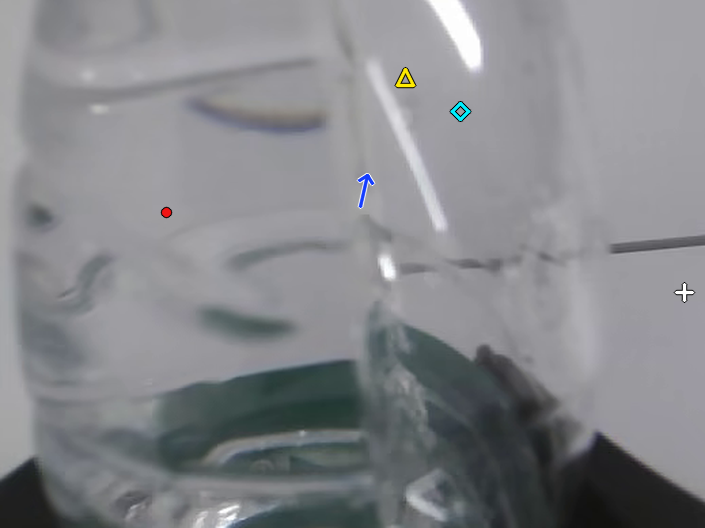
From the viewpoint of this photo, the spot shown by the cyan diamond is 33.5 centimeters away.
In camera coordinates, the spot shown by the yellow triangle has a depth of 33.6 centimeters.
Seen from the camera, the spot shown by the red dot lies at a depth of 30.5 centimeters.
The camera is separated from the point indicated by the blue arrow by 33.3 centimeters.
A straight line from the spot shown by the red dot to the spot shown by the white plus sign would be 24.4 centimeters long.
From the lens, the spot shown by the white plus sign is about 32.1 centimeters away.
